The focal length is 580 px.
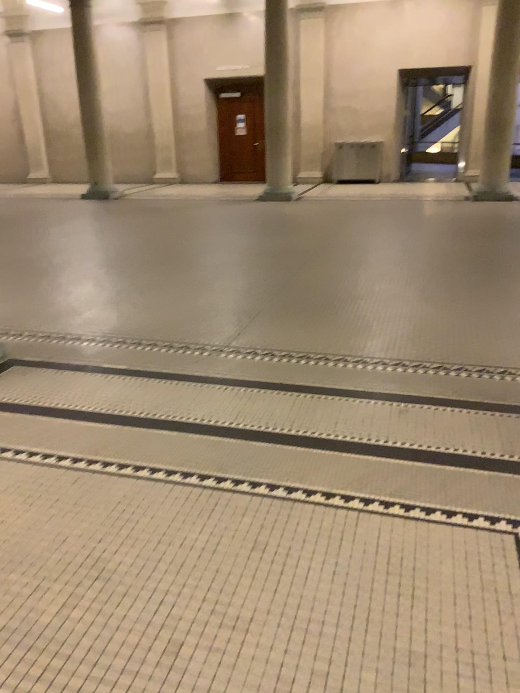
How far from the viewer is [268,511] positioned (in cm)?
231

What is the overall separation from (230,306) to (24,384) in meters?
1.87

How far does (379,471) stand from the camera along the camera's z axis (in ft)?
8.44

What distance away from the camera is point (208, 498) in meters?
2.40

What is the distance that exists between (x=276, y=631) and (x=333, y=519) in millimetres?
552

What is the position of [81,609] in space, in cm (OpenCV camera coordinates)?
(-58, 88, 188)

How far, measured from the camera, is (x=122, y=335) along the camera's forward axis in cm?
434

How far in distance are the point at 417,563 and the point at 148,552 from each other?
0.96 metres

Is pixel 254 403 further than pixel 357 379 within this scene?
No

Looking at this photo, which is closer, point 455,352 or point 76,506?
point 76,506

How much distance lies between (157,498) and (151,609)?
22.9 inches

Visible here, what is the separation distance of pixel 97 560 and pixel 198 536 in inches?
14.6

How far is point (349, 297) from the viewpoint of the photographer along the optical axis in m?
5.00

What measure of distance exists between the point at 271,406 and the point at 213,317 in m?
1.62

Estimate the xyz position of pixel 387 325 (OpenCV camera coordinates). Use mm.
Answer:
(983, -108, 4414)

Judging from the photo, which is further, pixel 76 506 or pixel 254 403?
pixel 254 403

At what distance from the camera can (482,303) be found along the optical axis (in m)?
4.69

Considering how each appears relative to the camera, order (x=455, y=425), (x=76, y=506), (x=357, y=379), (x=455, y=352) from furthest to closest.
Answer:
(x=455, y=352) → (x=357, y=379) → (x=455, y=425) → (x=76, y=506)

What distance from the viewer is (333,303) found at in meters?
4.89

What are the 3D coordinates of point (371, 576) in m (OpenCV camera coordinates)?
(0.39, 0.82, 1.98)

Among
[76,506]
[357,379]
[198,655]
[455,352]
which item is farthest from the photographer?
[455,352]

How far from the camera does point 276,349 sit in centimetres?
405

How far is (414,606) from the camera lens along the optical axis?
1.86 metres
